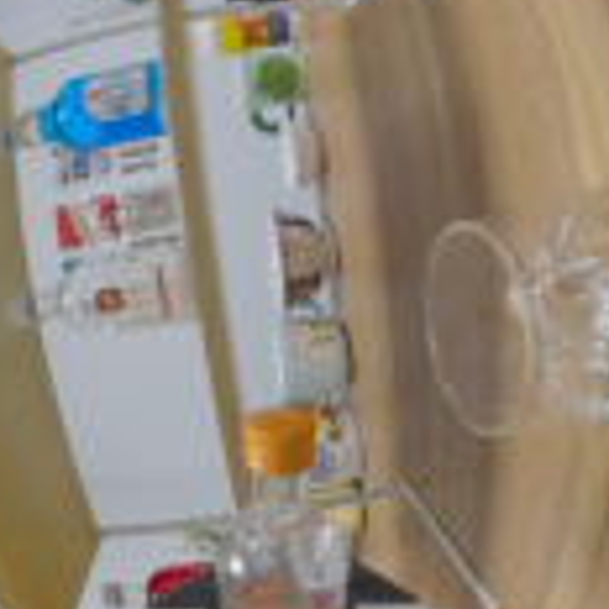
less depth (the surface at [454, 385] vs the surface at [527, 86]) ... The surface at [454, 385]
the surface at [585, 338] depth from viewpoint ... 10 centimeters
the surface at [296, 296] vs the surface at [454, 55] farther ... The surface at [296, 296]
